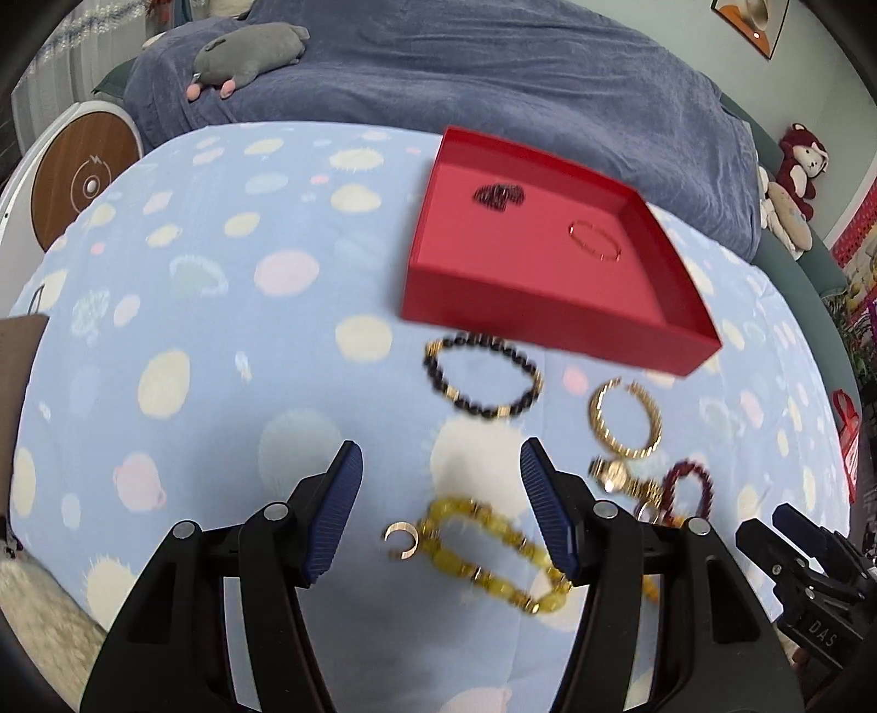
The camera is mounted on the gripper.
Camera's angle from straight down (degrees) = 34
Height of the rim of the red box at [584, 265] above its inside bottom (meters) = 0.05
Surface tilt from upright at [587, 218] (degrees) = 89
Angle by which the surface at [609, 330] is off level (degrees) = 88
